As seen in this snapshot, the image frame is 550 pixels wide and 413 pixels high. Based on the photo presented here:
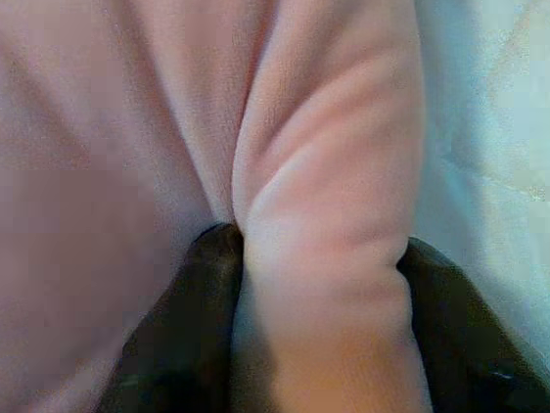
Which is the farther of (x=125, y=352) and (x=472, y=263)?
(x=472, y=263)

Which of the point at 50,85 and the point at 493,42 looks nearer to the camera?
the point at 50,85

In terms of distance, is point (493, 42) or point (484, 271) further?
point (493, 42)

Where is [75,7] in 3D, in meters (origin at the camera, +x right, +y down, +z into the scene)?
(-0.037, -0.037, 0.075)

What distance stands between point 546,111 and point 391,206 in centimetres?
5.8

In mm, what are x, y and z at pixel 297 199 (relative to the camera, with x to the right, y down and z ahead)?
(4, -1, 79)

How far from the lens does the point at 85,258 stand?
83 mm

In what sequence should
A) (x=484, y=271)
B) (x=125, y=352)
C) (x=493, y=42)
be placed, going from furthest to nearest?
(x=493, y=42), (x=484, y=271), (x=125, y=352)

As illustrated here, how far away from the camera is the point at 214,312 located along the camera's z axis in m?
0.07

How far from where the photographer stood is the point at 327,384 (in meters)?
0.07

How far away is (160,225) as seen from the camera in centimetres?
8.9

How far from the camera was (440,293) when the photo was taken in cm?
7.2

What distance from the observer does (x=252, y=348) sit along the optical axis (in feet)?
0.23

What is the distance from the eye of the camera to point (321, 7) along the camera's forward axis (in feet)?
0.25

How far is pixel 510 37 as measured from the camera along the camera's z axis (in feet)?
0.37

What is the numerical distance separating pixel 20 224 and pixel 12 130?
0.02 m

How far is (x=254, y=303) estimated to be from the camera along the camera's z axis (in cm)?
7.5

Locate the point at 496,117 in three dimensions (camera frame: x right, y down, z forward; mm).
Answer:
(59, -24, 107)

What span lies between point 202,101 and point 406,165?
0.150ft

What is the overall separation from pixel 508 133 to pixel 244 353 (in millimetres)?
88

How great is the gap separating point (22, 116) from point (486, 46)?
0.12m

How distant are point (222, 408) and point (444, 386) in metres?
0.04

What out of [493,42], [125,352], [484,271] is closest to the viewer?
[125,352]
